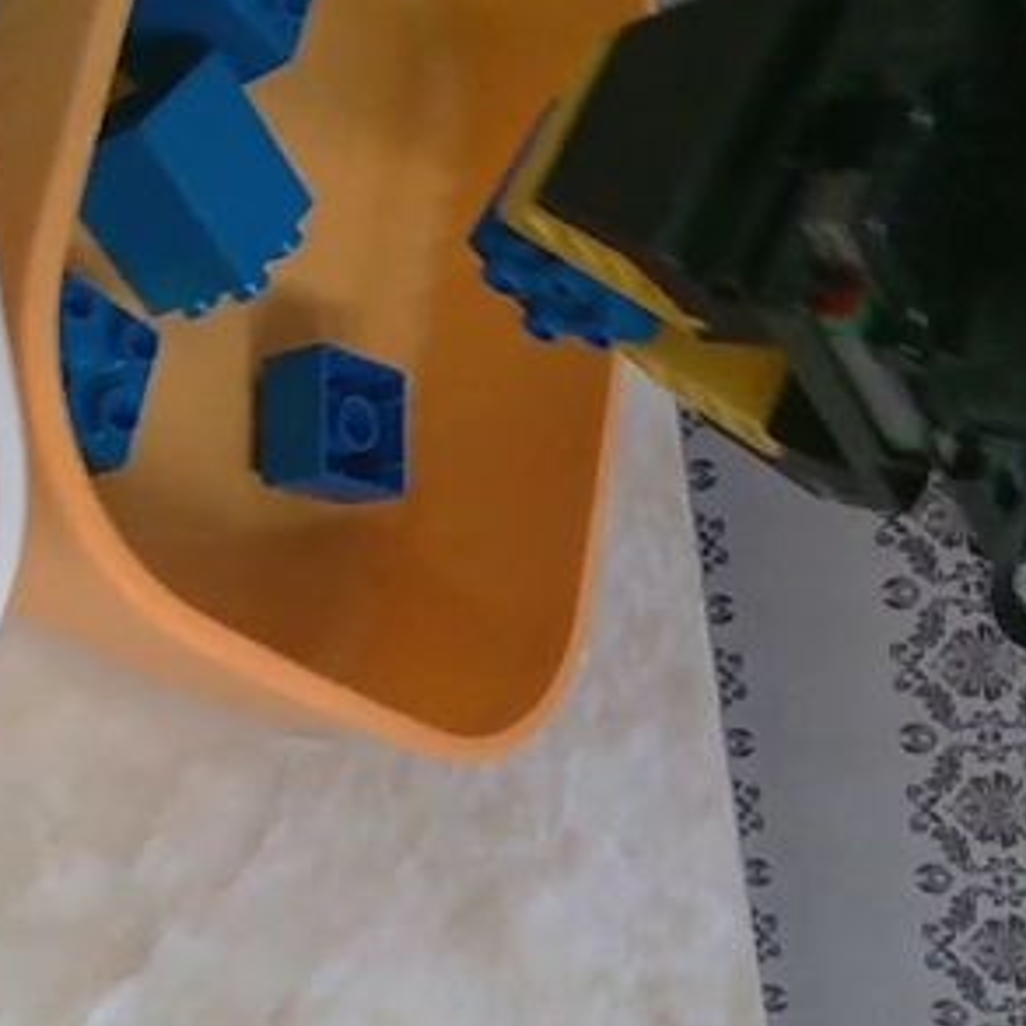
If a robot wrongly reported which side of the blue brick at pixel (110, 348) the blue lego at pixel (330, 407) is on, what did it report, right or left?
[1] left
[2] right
[1] left
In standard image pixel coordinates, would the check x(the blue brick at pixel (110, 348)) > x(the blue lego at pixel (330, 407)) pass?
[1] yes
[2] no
[2] no
